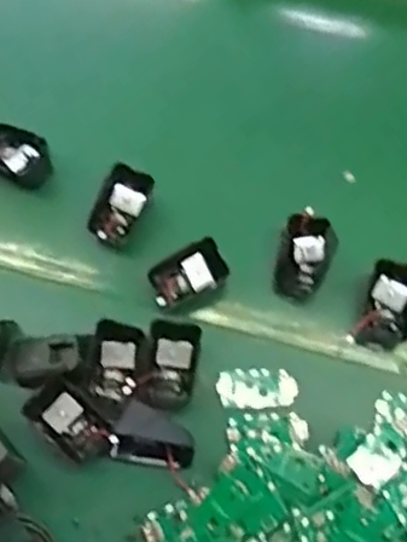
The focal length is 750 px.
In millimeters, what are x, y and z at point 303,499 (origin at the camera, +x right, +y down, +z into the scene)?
(80, 182, 598)

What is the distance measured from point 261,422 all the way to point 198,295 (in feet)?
0.404

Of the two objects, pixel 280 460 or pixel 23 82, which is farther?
pixel 23 82

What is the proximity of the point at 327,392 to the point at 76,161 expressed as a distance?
0.591 m

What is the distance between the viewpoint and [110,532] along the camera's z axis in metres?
0.596

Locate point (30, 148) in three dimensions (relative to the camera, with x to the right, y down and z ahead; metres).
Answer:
(-0.161, -0.114, 0.696)

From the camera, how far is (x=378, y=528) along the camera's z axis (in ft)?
1.938

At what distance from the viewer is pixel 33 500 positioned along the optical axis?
0.599 m

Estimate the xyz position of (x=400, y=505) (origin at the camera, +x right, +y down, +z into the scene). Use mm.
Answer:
(156, 185, 593)

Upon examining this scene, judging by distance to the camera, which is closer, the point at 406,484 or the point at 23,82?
the point at 406,484

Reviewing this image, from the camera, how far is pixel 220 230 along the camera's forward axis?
1047 millimetres

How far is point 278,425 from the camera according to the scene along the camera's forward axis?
623 mm

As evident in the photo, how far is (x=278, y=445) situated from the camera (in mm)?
617

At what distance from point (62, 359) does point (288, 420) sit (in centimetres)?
19.4

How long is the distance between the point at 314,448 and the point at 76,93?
646mm

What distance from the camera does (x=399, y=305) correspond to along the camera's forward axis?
0.658 metres

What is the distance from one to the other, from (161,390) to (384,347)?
203 mm

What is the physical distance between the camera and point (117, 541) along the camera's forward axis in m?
0.595

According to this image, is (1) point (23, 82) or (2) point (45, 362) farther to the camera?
(1) point (23, 82)

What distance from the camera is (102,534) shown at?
0.595 meters
